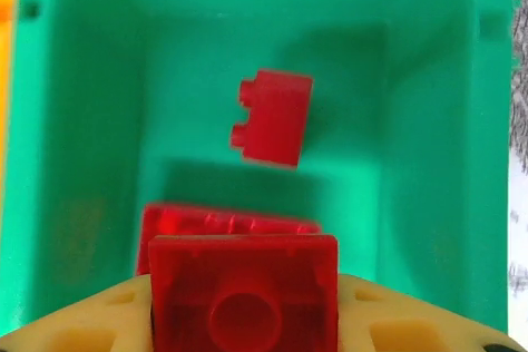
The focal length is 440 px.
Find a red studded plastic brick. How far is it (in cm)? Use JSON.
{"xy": [243, 305], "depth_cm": 6.4}
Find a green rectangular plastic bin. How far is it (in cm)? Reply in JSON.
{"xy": [101, 32], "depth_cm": 13.8}
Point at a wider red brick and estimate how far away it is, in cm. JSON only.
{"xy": [213, 224], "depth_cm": 15.0}
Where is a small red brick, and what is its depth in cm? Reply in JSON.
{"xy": [271, 116], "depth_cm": 14.5}
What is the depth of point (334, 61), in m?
0.176
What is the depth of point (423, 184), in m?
0.124
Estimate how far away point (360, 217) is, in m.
0.172
